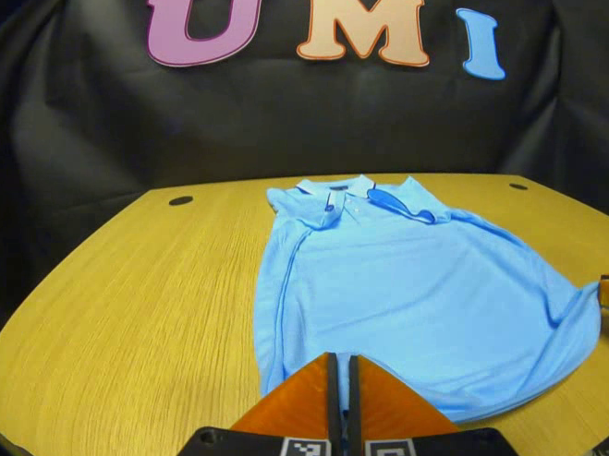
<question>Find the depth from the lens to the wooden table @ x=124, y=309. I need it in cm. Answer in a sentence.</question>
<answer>The distance between the lens and the wooden table @ x=124, y=309 is 25.1 cm.</answer>
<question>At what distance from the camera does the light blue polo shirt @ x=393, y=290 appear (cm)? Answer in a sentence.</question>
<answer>The light blue polo shirt @ x=393, y=290 appears at a camera distance of 26.3 cm.</answer>
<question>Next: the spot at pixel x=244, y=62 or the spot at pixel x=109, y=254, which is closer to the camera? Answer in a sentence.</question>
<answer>Comparing the spot at pixel x=244, y=62 with the spot at pixel x=109, y=254, the nearer to the camera is the spot at pixel x=109, y=254.</answer>
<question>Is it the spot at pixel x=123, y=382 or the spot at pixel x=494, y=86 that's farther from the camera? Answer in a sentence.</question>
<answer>Comparing the spot at pixel x=123, y=382 with the spot at pixel x=494, y=86, the object at greater depth is the spot at pixel x=494, y=86.</answer>
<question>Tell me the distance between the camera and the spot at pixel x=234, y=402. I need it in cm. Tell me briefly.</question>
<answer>The depth of the spot at pixel x=234, y=402 is 16.0 cm.</answer>
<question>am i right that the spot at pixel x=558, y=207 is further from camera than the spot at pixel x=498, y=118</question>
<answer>no</answer>
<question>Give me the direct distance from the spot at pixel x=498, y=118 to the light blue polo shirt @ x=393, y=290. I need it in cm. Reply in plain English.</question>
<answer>Straight-line distance, the spot at pixel x=498, y=118 to the light blue polo shirt @ x=393, y=290: 76.5 cm.</answer>
